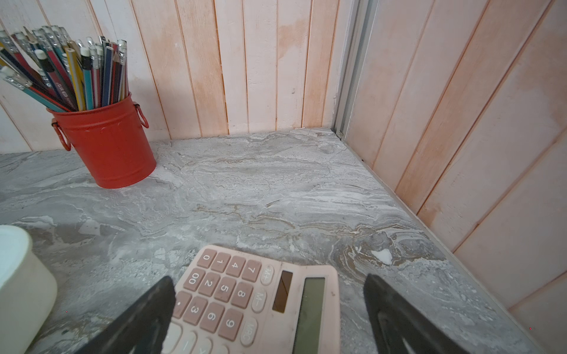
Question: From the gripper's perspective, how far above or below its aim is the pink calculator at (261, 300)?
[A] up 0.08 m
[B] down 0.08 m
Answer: B

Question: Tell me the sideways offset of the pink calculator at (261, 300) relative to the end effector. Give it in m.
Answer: left 0.01 m

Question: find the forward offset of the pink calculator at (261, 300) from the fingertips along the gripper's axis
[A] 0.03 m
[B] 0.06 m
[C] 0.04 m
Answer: C

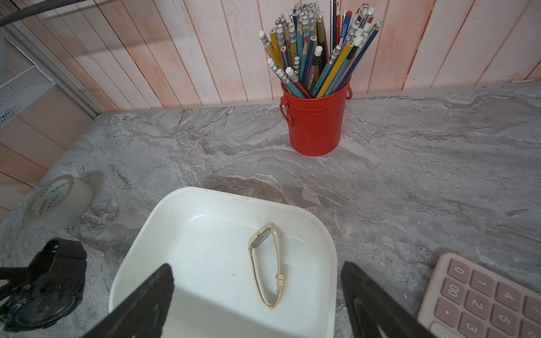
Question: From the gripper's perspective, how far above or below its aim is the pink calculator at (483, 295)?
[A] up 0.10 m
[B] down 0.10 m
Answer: B

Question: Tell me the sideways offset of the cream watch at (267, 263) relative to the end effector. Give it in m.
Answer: right 0.01 m

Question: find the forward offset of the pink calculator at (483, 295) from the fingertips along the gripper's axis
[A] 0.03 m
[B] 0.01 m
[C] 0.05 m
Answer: C

